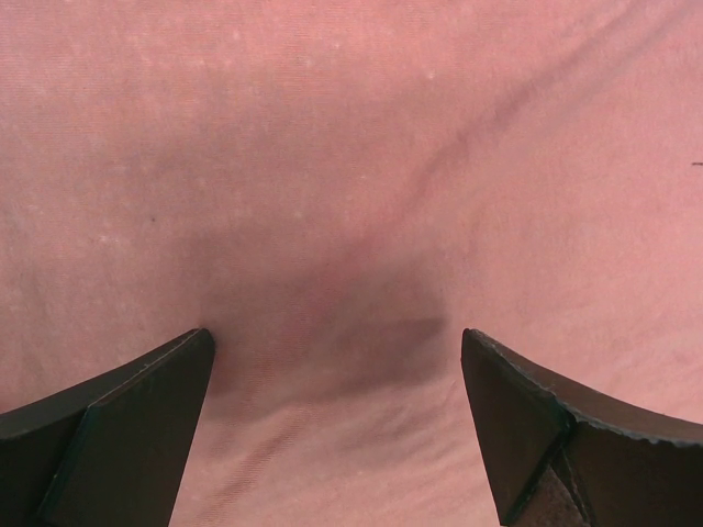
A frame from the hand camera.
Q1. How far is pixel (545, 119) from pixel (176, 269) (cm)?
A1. 13.6 cm.

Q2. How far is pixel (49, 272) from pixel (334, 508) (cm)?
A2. 14.2 cm.

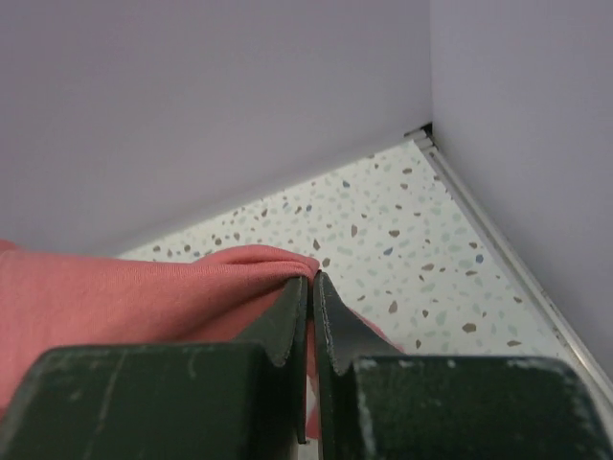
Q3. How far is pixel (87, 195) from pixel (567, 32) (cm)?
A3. 78.4 cm.

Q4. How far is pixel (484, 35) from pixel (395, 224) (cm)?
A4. 31.6 cm.

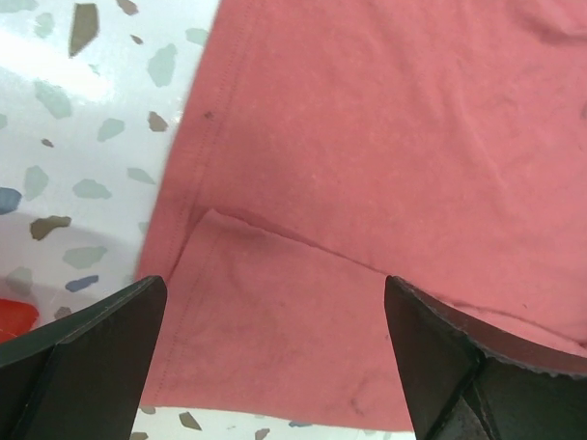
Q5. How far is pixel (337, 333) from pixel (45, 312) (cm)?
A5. 17.3 cm.

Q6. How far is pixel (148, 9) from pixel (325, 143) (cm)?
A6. 11.6 cm.

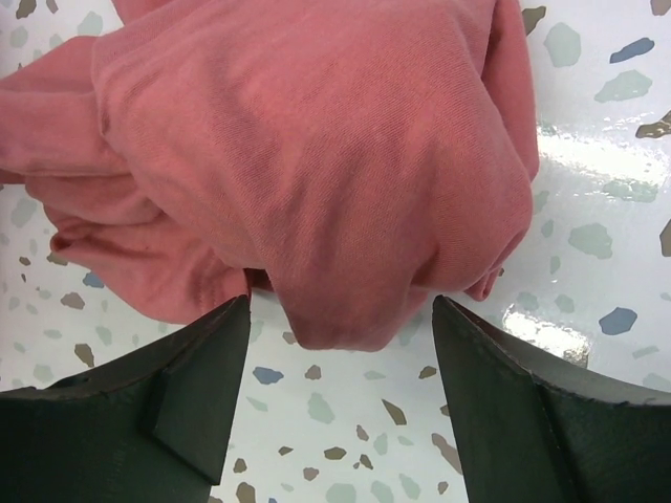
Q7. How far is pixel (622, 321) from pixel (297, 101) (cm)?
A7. 17.4 cm.

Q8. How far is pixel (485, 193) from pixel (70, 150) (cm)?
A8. 15.4 cm.

